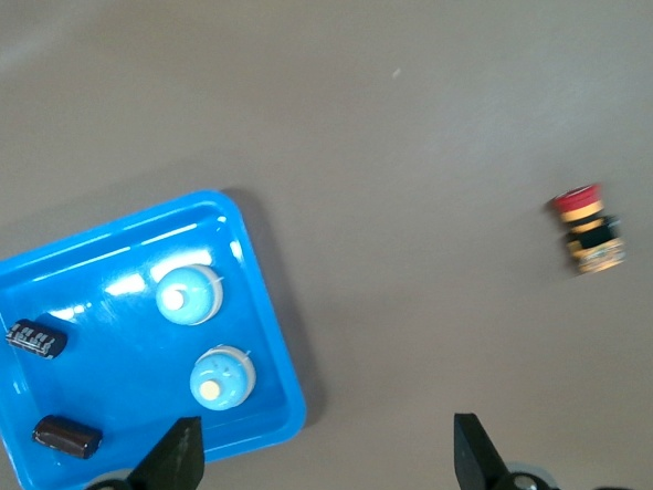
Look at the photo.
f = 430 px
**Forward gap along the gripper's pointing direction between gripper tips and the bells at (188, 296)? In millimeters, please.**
256 mm or so.

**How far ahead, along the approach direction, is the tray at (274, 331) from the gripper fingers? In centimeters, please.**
Approx. 25.5 cm.

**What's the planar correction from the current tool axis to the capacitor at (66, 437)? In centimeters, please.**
Move the gripper 29.6 cm left and 15.5 cm down.

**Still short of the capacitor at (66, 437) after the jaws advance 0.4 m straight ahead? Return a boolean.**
False

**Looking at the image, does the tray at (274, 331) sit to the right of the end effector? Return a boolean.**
False

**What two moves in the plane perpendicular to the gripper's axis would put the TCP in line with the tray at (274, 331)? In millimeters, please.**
In the end effector's frame, pointing the fingers straight at the tray at (274, 331) calls for a shift of 67 mm left and 33 mm down.

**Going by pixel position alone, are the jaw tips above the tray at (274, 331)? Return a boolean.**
False.

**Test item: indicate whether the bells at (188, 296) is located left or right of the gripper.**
Looks like left.

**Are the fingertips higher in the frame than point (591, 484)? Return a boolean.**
True.

